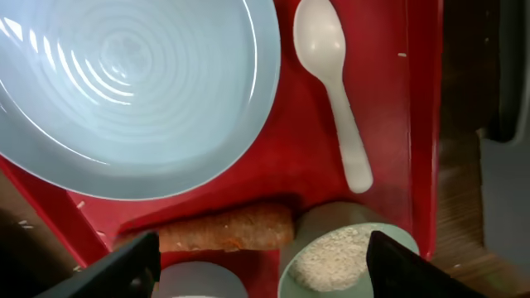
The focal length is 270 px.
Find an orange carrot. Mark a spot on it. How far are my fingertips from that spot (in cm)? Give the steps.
Where the fingertips would meet: pixel (263, 245), depth ≈ 9.5 cm
Orange carrot: pixel (228, 230), depth ≈ 20.2 cm
Forward = object depth − fingertip depth = 20.2 − 9.5 = 10.7 cm
Right of the fingertips ≈ -2.8 cm
Down from the fingertips ≈ 2.7 cm
Distance = √(forward² + right² + down²) = √(10.7² + (-2.8)² + 2.7²) = 11.4 cm
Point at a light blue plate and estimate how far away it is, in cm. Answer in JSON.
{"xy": [132, 91], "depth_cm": 17.5}
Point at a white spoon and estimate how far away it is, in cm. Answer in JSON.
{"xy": [336, 94], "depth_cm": 19.0}
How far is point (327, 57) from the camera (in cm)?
17.9
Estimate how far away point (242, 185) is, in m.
0.217
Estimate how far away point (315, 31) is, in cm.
17.0
